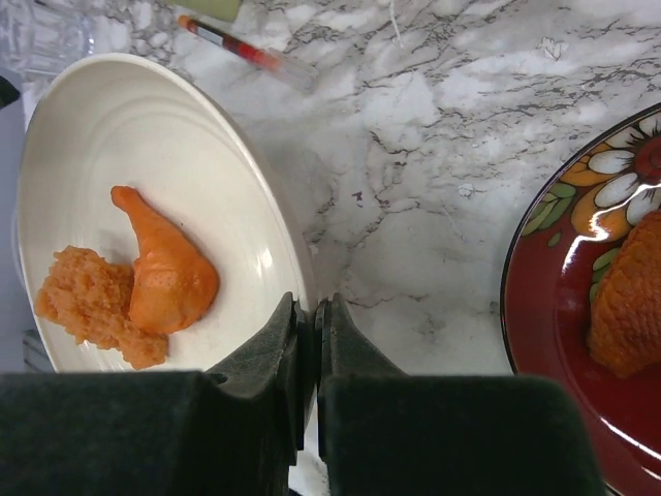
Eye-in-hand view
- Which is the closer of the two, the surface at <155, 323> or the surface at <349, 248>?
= surface at <155, 323>
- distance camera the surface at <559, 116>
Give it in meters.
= 0.172
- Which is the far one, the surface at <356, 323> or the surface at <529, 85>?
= surface at <356, 323>
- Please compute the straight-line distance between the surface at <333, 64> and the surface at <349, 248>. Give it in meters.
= 0.108
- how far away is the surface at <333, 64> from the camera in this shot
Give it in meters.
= 0.236
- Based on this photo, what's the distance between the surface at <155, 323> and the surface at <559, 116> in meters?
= 0.199
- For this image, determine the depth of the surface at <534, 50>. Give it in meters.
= 0.175
